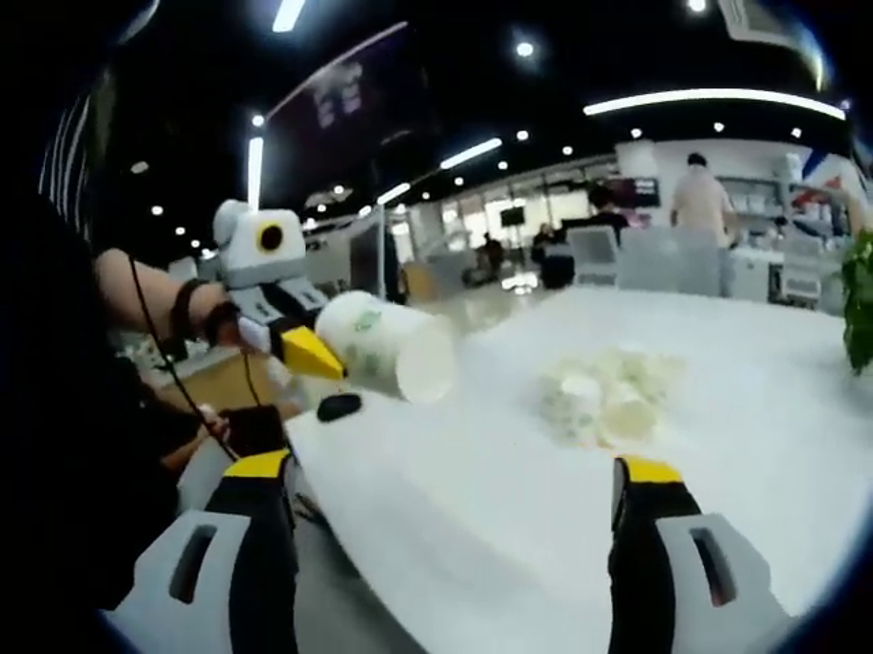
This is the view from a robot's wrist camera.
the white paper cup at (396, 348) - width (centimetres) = 5.2
